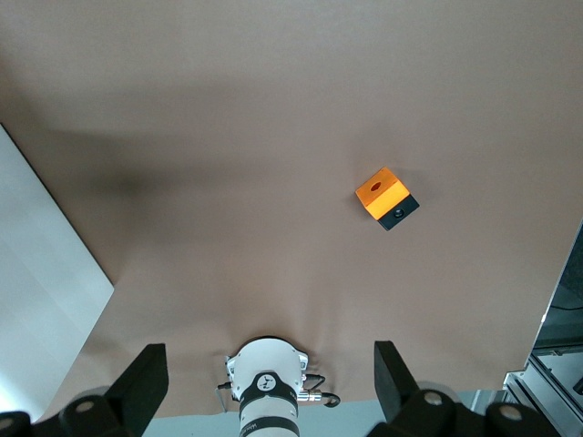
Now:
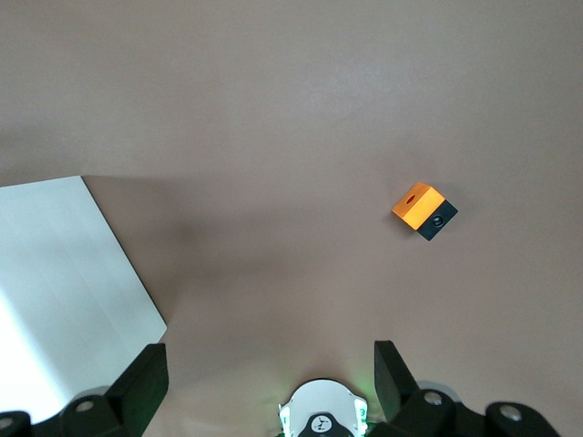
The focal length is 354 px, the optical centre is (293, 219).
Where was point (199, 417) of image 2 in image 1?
hidden
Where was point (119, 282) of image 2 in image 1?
[58, 249]
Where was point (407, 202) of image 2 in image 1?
[372, 189]
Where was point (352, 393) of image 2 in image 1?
[295, 350]
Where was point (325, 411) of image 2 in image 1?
[270, 370]
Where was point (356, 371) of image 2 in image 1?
[302, 331]
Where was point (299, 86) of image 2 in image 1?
[272, 47]
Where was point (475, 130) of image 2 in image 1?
[451, 120]
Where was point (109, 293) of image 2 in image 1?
[47, 264]
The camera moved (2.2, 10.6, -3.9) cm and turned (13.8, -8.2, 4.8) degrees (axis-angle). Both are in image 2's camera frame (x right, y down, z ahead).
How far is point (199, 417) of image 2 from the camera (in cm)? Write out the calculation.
In image 1: hidden, so can't triangulate
Depth by eye ≈ 78.4 cm
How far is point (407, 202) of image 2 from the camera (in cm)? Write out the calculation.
In image 1: (372, 189)
Lens distortion: small
With the camera's turn undone = (372, 189) rotated by (-13.8, 8.2, -4.8) degrees = (429, 266)
Parallax in y = 266 − 202 = 64 px
Pixels from centre = 266 − 219 = 47 px
Depth = (focal length × move down − pixels from centre × move ahead) / parallax = (354 × 10.6 − 47 × (-3.9)) / 64 = (3752.4 − (-183.3)) / 64 = 3935.7 / 64 = 61.5 cm
